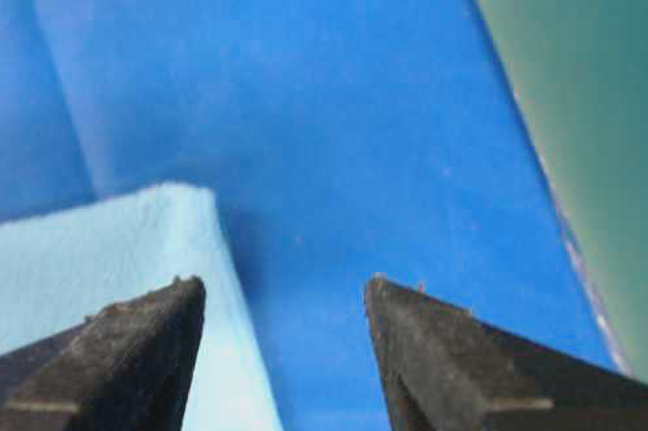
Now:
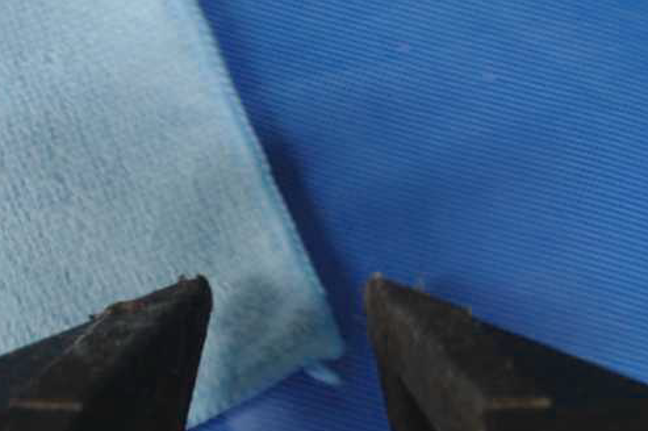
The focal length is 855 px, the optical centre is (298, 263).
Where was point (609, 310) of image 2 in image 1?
out of view
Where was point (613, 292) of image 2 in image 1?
out of view
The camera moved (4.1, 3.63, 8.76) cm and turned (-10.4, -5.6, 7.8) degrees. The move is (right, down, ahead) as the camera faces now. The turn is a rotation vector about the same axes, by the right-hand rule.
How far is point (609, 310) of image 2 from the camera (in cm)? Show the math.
In image 1: out of view, so can't triangulate
Depth by eye ≈ 19.9 cm
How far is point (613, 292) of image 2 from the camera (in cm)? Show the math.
In image 1: out of view, so can't triangulate
Depth by eye ≈ 20.0 cm
